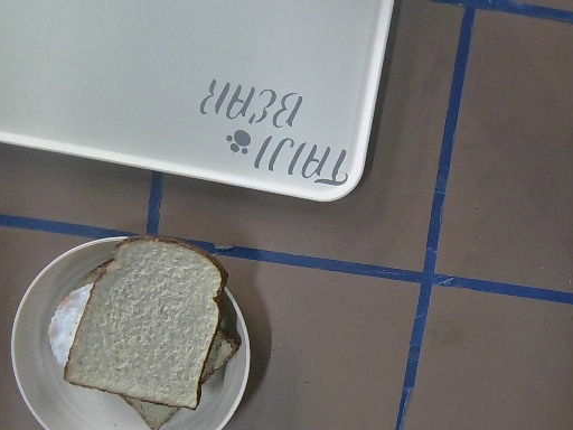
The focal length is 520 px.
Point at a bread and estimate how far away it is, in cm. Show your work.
Position in the image: (148, 325)
Edges: (128, 395), (170, 240)
Apparent size = sqrt((170 - 128)**2 + (395 - 240)**2) = 161 px
Real size ~ 13.3 cm
Distance from the camera = focal length * real size / apparent size = 520 * 13.3 / 161 = 43.0 cm
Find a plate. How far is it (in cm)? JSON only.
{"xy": [91, 420], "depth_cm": 46.3}
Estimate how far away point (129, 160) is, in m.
0.436
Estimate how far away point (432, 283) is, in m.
0.464
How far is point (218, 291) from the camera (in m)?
0.420
